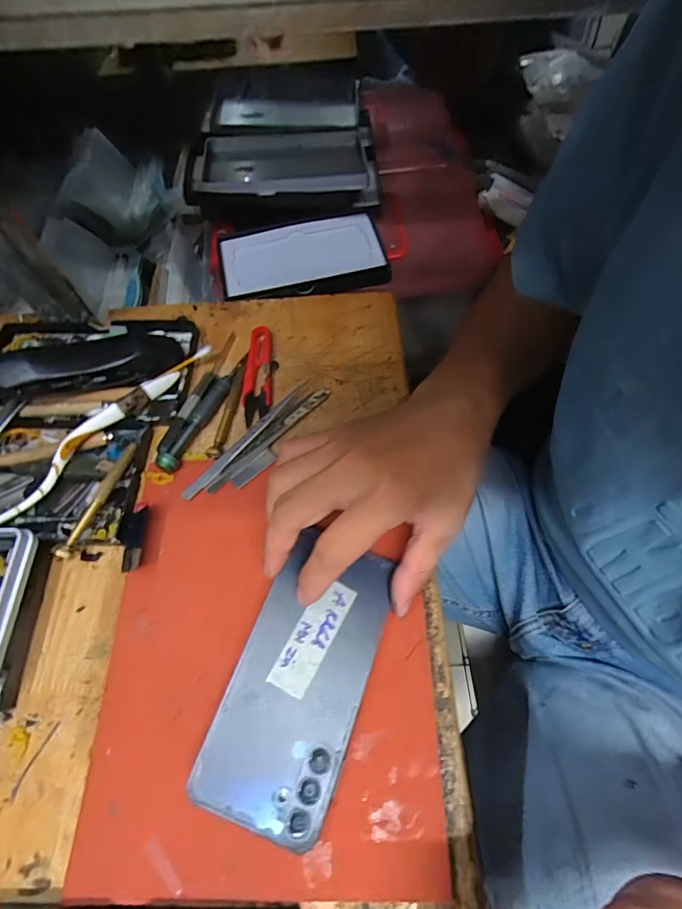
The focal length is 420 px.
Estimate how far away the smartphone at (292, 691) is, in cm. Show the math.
Opposite edges: (370, 553), (251, 833)
Physical size across the view ≈ 17.9 cm
Size in the image = sqrt((370 - 251)^2 + (833 - 553)^2) = 304 px
Depth = focal length * physical size / size in the image = 420 * 17.9 / 304 = 24.7 cm
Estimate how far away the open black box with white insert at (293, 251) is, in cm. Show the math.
Opposite edges: (220, 275), (384, 248)
Physical size across the view ≈ 18.1 cm
Size in the image = sqrt((384 - 220)^2 + (275 - 248)^2) = 166 px
Depth = focal length * physical size / size in the image = 420 * 18.1 / 166 = 45.8 cm
